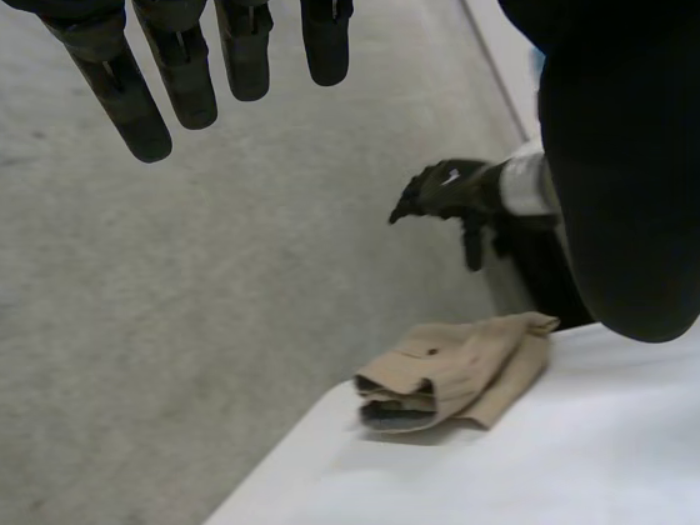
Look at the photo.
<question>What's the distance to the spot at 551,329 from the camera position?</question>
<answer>67.5 centimetres</answer>
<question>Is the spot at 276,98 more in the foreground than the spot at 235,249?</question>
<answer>No</answer>
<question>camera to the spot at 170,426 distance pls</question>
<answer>69.9 centimetres</answer>
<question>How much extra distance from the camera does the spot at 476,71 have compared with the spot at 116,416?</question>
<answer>169.5 centimetres</answer>
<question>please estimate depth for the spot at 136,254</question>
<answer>74.4 centimetres</answer>
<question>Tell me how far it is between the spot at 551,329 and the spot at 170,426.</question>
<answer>55.7 centimetres</answer>
